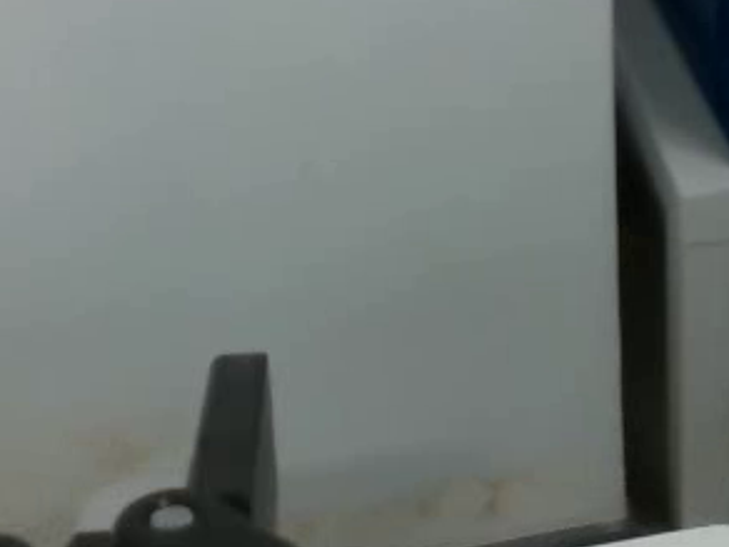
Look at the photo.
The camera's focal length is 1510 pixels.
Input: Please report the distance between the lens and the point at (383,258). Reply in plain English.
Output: The point at (383,258) is at a depth of 4.1 feet.
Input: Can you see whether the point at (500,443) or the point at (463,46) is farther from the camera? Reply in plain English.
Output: In terms of distance to the camera, between the point at (500,443) and the point at (463,46) the larger belongs to the point at (500,443).
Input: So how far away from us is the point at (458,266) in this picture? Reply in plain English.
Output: Relative to the camera, the point at (458,266) sits at a depth of 4.1 feet.
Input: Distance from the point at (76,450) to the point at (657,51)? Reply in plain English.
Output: Taking depth into account, the point at (657,51) and the point at (76,450) are 2.1 feet apart.
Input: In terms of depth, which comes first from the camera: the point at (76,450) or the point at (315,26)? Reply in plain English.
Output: Of the point at (76,450) and the point at (315,26), the lower depth value goes to the point at (315,26).
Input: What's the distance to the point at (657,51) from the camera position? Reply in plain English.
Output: The scene depth at the point at (657,51) is 4.5 feet.
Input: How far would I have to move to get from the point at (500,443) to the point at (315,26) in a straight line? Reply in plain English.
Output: Measured point to point, the point at (500,443) and the point at (315,26) are 1.6 feet apart.
